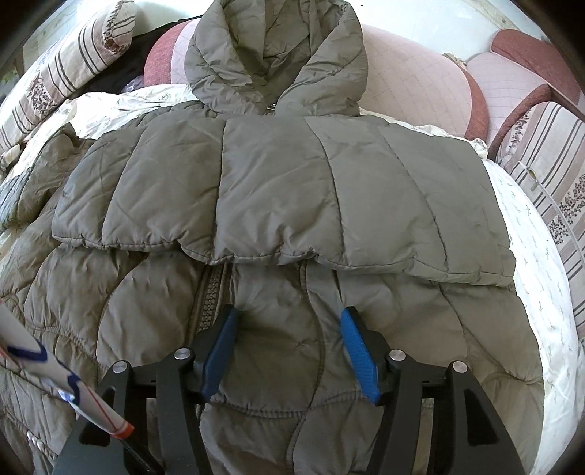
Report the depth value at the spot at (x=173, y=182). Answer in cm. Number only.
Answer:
11.8
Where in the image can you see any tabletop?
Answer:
Not in view.
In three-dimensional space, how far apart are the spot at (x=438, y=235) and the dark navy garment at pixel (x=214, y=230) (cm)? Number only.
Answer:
Not in this picture.
